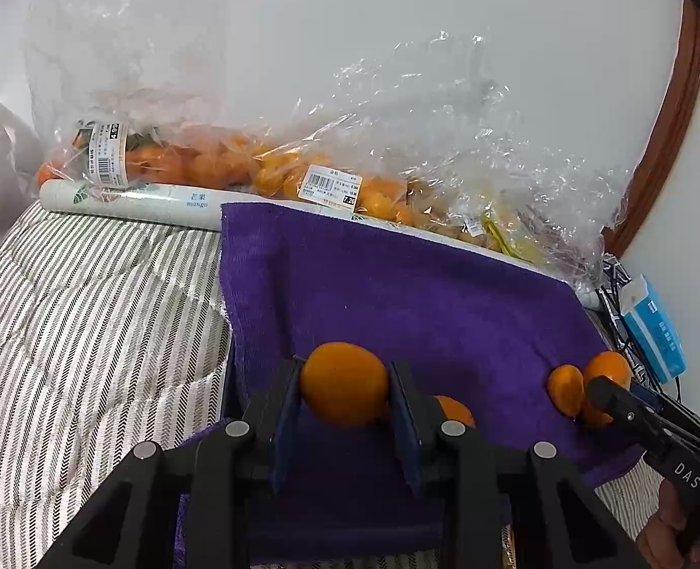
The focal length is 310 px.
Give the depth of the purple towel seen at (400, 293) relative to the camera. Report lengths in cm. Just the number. 23.8
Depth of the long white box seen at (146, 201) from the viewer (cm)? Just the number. 20.4
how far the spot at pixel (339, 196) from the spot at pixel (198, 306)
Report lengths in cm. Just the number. 16.5
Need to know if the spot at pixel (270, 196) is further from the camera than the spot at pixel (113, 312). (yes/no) Yes.
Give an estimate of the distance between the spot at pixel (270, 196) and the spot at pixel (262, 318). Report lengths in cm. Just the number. 17.3
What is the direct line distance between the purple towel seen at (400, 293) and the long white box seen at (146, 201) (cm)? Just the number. 21.6
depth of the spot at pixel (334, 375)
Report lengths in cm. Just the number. 10.5
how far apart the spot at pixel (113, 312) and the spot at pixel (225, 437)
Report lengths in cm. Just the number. 14.4
